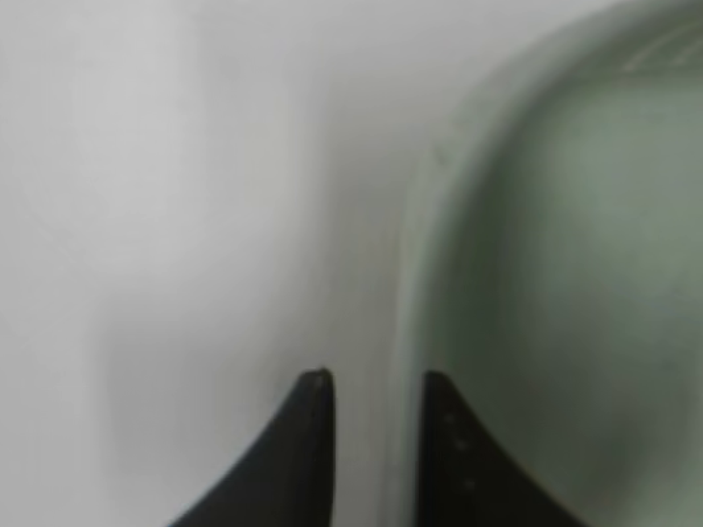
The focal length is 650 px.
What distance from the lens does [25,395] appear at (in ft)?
0.549

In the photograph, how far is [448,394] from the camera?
0.351ft

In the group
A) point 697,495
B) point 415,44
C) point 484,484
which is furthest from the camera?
point 697,495

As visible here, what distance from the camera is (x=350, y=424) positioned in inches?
6.53

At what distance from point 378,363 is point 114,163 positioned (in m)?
0.079

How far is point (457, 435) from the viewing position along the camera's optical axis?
9.3 cm

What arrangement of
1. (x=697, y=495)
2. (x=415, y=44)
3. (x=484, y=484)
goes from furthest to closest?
1. (x=697, y=495)
2. (x=415, y=44)
3. (x=484, y=484)

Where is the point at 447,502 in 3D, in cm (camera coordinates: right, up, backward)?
(1.2, -3.0, -8.1)

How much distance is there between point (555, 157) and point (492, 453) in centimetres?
7.9

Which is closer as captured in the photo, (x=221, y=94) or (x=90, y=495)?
(x=221, y=94)

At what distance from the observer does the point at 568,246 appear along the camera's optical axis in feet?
0.487

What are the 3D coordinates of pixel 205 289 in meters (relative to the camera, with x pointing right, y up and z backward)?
(-0.036, -0.006, -0.159)

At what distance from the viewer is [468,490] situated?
0.080 metres

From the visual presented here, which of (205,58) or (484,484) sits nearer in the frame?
(484,484)

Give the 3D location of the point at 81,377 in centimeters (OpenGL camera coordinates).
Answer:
(-6.8, -2.8, -16.6)

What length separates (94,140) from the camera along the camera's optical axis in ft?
0.495

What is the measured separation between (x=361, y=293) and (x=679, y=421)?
0.273 feet

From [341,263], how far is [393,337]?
0.074 feet

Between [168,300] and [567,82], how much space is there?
10.5cm

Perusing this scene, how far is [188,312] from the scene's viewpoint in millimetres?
160

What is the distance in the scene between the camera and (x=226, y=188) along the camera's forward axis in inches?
6.00
